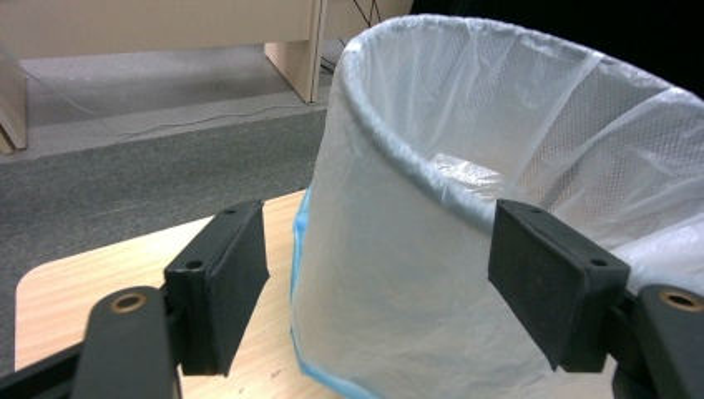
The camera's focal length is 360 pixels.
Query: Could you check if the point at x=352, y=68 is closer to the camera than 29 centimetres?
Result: yes
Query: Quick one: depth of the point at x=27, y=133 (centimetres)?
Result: 139.9 centimetres.
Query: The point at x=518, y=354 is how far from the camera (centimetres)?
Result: 15.0 centimetres.
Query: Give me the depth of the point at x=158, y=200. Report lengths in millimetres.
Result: The camera is 1277 millimetres from the point at x=158, y=200.
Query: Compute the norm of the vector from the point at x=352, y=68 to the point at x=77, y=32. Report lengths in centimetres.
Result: That's roughly 145.9 centimetres.
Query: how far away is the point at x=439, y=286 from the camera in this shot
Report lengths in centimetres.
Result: The point at x=439, y=286 sits about 15.0 centimetres away.
